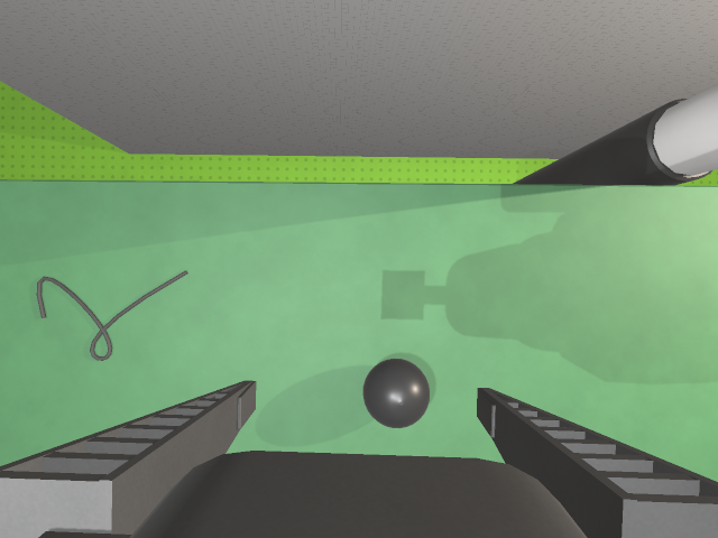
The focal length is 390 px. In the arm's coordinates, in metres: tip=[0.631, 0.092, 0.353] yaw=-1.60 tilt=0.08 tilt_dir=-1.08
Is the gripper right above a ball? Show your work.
Ball: at (396, 392)
Where the gripper would land: (348, 317)
Gap right in the image: about 0.044 m
Gap up in the image: about -0.061 m
Image right, in the arm's axes = (cos(yaw), sin(yaw)) = (cos(-1.60), sin(-1.60)) = (-0.029, -1.000)
Image up, in the arm's axes = (-sin(yaw), cos(yaw)) = (1.000, -0.029)
Move = gap right * image right + gap up * image up = 0.044 * (-0.029, -1.000) + (-0.061) * (1.000, -0.029) = (-0.062, -0.042) m
Goal = tip + move = (0.631, 0.092) + (-0.062, -0.042) = (0.569, 0.050) m
Distance to move = sqrt((-0.062)^2 + (-0.042)^2) = 0.075 m
Lined up (within 0.02 m)? 0.075 >= 0.02, so no
